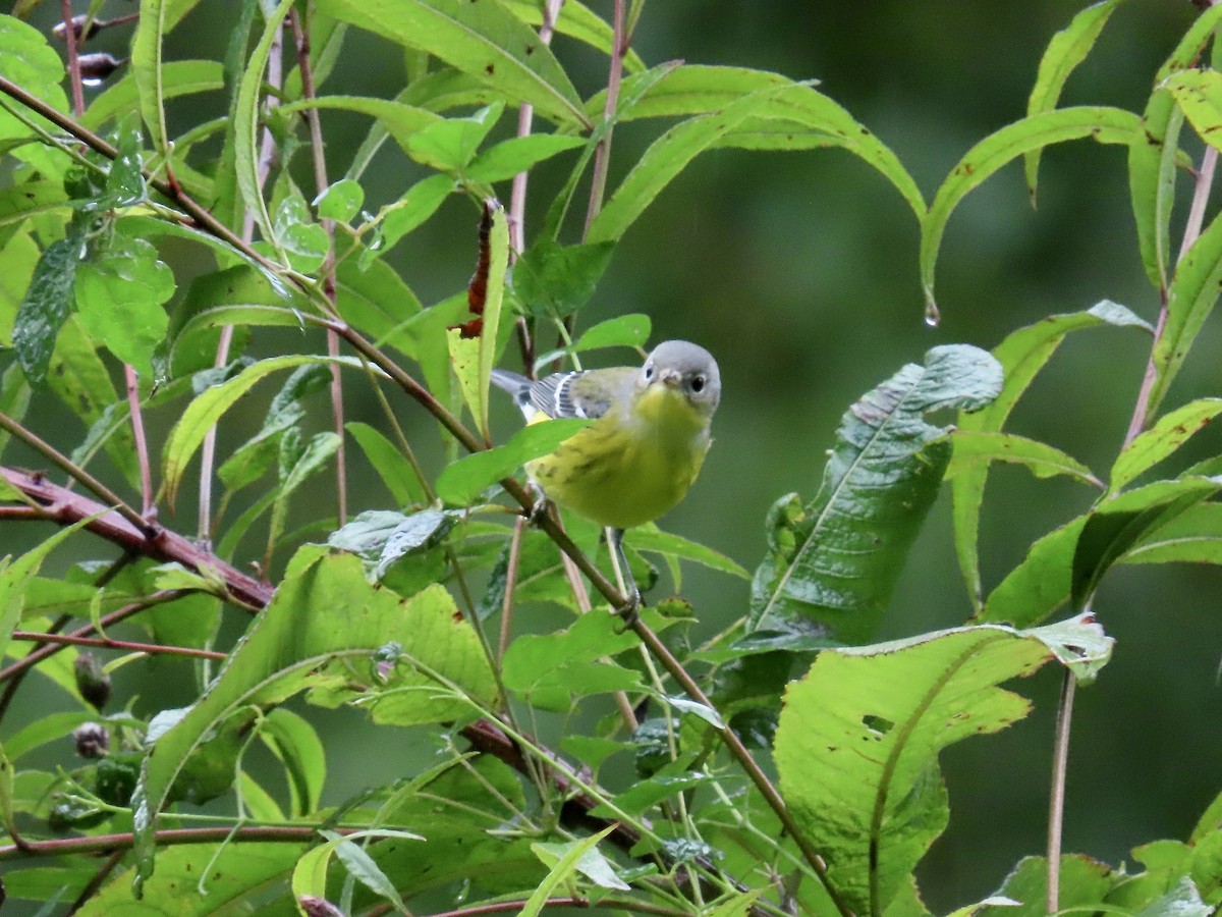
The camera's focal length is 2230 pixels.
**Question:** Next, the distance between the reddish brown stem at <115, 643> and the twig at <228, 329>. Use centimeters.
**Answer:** 10.4 centimeters.

